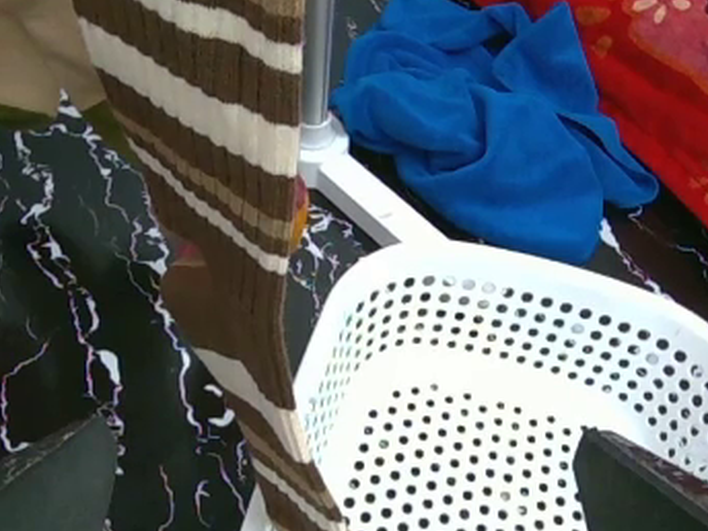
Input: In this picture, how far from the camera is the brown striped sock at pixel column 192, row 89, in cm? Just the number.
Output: 19.4
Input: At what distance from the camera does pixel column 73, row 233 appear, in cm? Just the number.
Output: 54.3
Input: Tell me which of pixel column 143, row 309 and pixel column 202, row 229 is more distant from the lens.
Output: pixel column 143, row 309
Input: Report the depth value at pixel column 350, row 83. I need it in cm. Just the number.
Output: 65.4
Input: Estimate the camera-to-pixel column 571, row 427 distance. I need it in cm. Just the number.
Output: 48.5
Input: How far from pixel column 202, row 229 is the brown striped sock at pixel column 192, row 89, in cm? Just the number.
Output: 5.1
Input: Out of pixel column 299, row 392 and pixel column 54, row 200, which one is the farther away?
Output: pixel column 54, row 200
